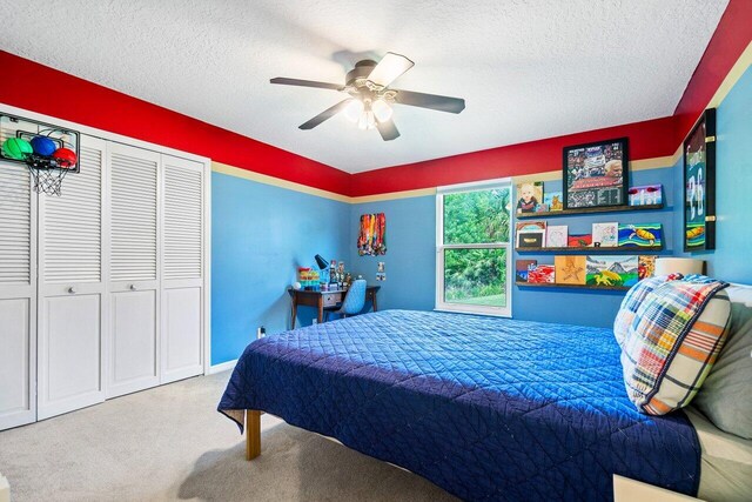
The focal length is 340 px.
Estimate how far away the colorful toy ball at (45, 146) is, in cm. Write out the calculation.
Endpoints: (30, 144), (56, 144)
True size ≈ 17.2 cm
Size in pixels = 56 - 30 = 26 px
Depth = focal length × true size / size in pixels = 340 × 17.2 / 26 = 224.9 cm
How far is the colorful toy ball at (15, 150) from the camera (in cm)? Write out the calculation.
Endpoints: (1, 149), (32, 149)
True size ≈ 20.2 cm
Size in pixels = 32 - 1 = 31 px
Depth = focal length × true size / size in pixels = 340 × 20.2 / 31 = 221.5 cm
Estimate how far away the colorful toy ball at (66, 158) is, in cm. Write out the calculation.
Endpoints: (52, 158), (78, 158)
True size ≈ 17.4 cm
Size in pixels = 78 - 52 = 26 px
Depth = focal length × true size / size in pixels = 340 × 17.4 / 26 = 227.5 cm
